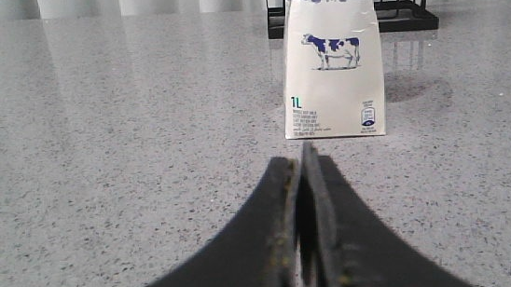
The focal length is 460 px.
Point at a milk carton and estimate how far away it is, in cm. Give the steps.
Pixel: (334, 96)
Opposite edges: (288, 8), (373, 8)
Size in the image = 373 - 288 = 85 px
True size ≈ 5.5 cm
Distance from the camera = focal length × true size / size in the image = 460 × 5.5 / 85 = 29.8 cm
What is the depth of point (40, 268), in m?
0.229
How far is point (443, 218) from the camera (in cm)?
25.1
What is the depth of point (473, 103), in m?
0.389
